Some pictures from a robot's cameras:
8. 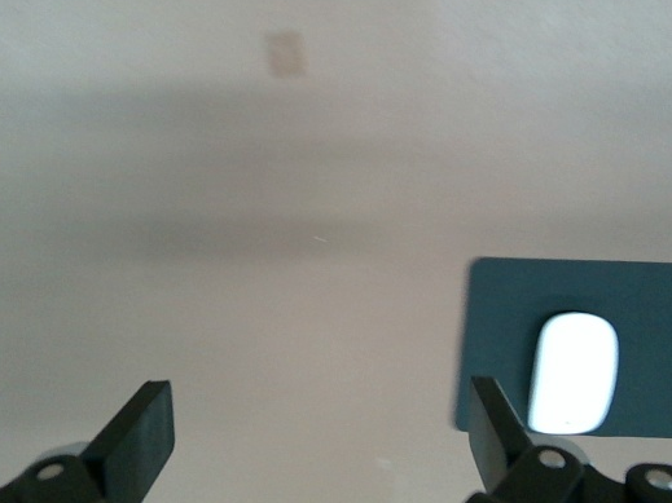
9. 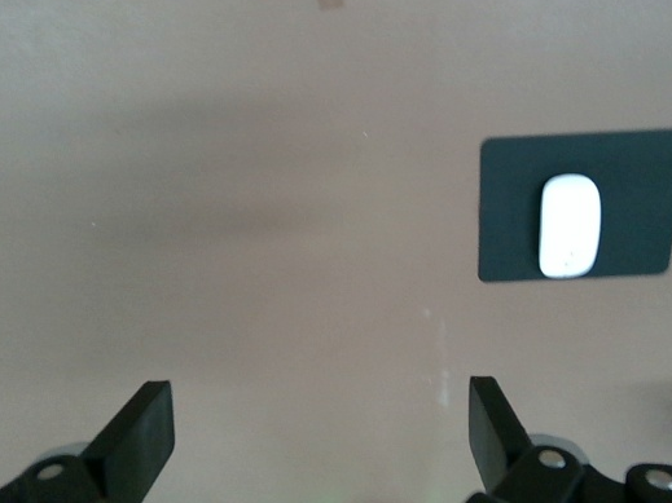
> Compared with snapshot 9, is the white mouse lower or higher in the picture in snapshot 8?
lower
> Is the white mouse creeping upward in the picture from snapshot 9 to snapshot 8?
no
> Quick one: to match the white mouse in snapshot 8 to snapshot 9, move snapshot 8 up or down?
up
